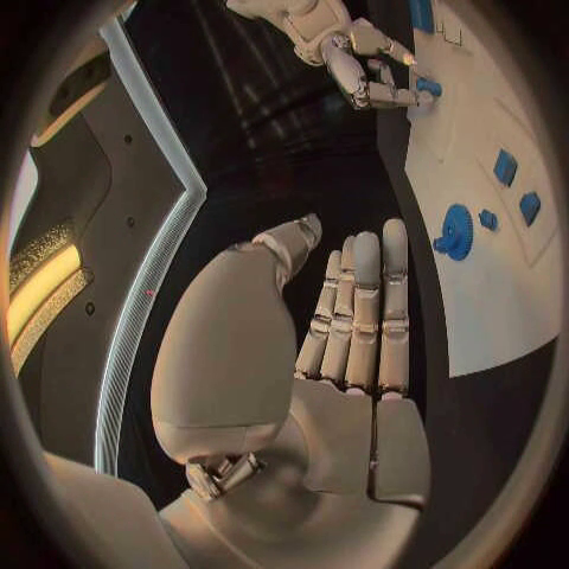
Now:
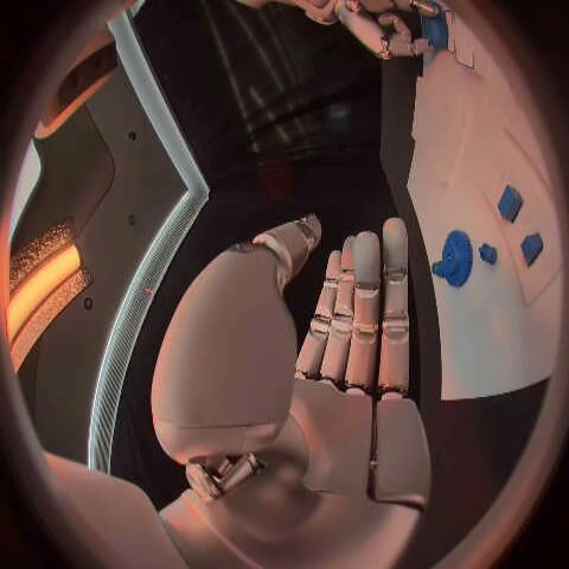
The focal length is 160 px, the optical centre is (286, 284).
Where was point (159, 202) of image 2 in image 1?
[157, 203]
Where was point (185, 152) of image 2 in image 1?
[182, 152]
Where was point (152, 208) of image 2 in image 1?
[150, 210]
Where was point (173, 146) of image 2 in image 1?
[170, 147]
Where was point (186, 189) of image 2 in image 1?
[184, 189]
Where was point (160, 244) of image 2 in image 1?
[160, 246]
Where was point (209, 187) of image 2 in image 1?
[206, 186]
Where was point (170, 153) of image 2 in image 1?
[166, 154]
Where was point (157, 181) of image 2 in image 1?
[154, 183]
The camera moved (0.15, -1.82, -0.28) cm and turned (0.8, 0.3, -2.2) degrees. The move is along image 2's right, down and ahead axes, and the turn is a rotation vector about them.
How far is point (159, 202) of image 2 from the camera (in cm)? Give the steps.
Same point in image 1: (157, 203)
Lens distortion: too large to triangulate
Depth ≈ 118.0 cm
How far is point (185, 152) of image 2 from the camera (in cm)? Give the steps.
Same point in image 1: (182, 152)
Lens distortion: too large to triangulate
Depth ≈ 129.9 cm
